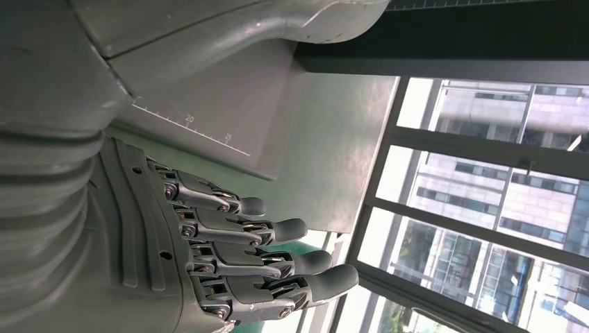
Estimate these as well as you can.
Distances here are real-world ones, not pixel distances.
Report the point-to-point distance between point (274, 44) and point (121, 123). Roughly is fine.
Roughly 18 cm
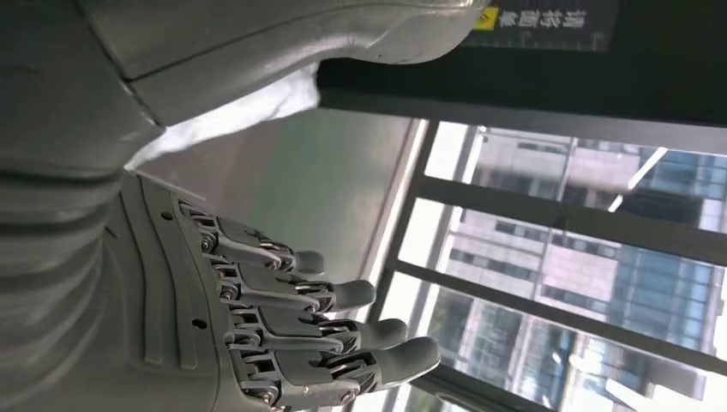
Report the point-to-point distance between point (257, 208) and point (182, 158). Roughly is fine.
Roughly 11 cm
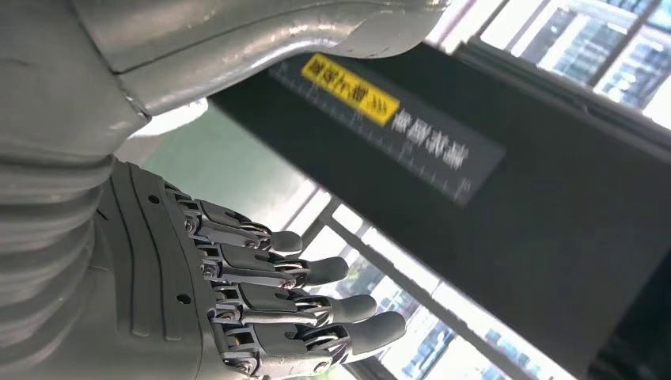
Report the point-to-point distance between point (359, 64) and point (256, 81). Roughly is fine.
Roughly 10 cm
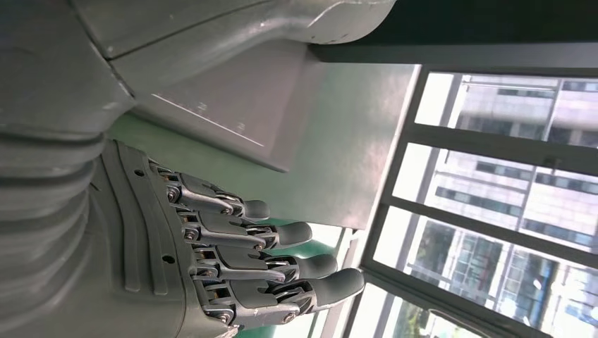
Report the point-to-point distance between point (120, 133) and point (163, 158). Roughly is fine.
Roughly 4 cm
